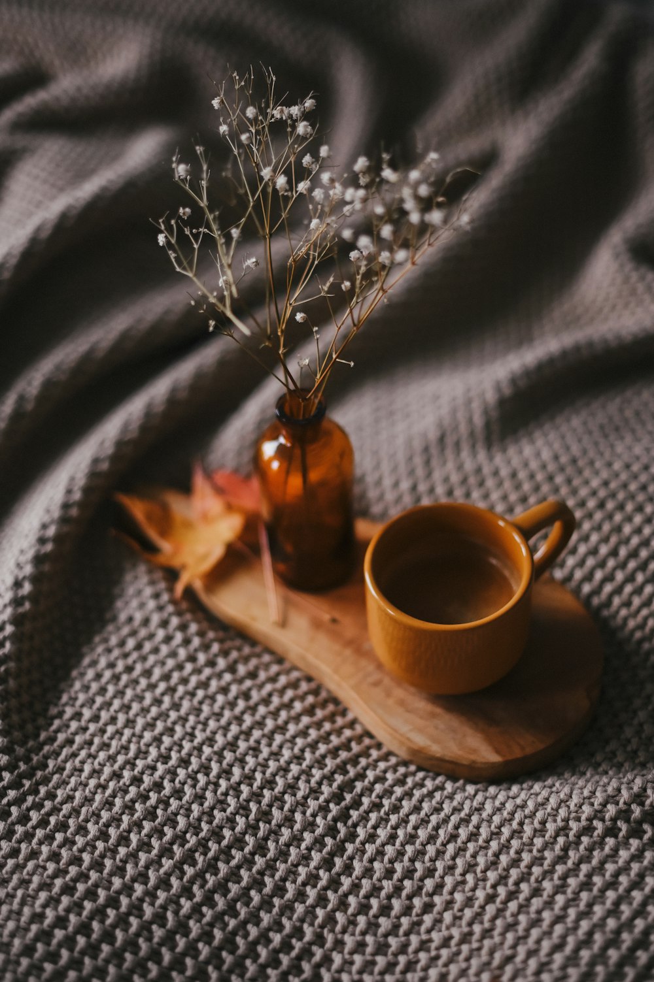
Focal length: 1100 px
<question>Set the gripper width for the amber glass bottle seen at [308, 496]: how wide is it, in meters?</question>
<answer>0.047 m</answer>
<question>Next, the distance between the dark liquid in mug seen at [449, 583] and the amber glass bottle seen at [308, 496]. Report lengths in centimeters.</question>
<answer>8.5 cm</answer>
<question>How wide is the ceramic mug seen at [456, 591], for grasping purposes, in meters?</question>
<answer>0.092 m</answer>
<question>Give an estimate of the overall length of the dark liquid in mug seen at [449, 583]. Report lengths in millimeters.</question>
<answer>70 mm</answer>
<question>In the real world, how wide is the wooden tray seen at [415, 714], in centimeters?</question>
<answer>11.2 cm</answer>
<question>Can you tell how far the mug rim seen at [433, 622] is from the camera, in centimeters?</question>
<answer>52.9 cm</answer>
